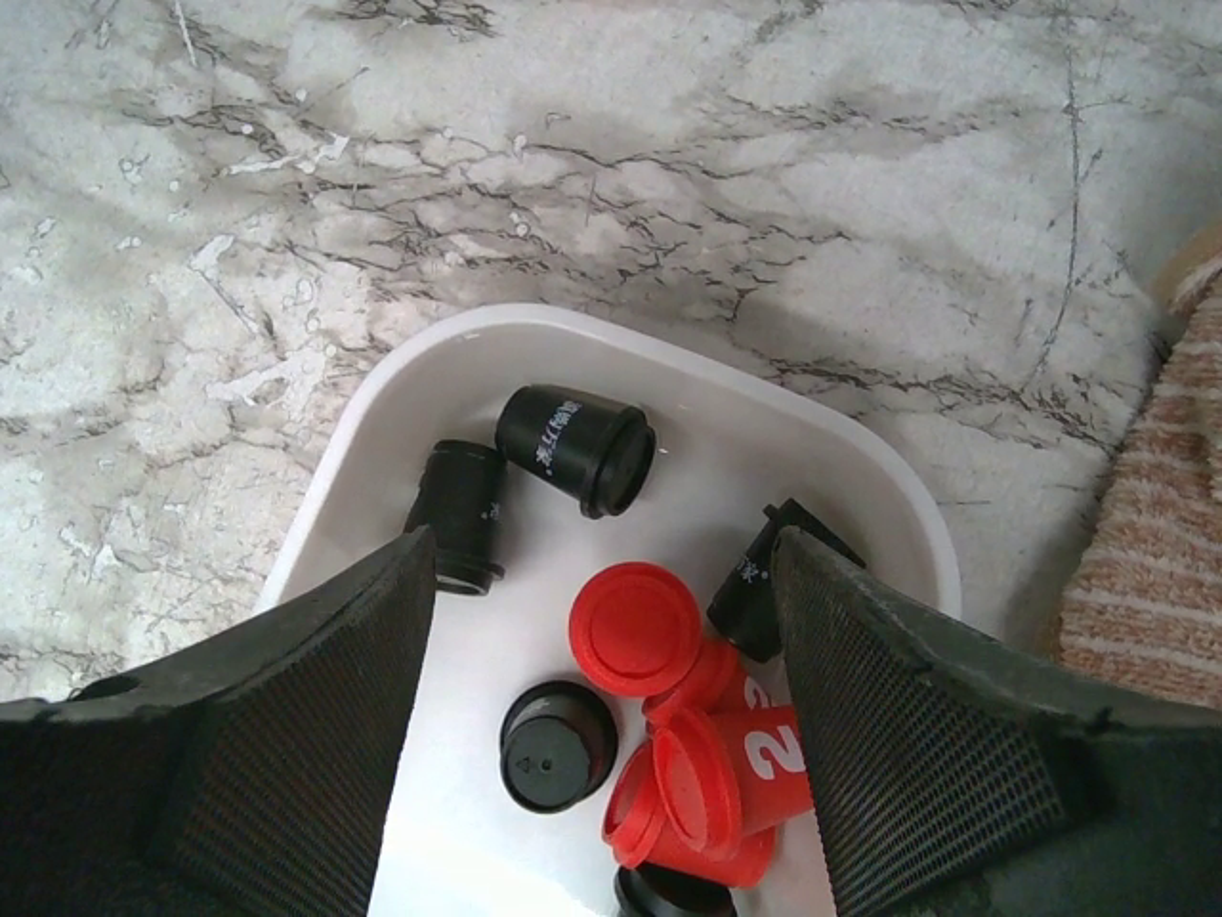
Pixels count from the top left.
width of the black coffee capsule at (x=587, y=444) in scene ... 3.1 centimeters.
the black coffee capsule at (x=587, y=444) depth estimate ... 22.2 centimeters.
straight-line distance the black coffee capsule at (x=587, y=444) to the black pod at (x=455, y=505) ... 4.3 centimeters.
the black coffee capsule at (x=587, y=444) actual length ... 4.8 centimeters.
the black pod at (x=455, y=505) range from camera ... 22.2 centimeters.
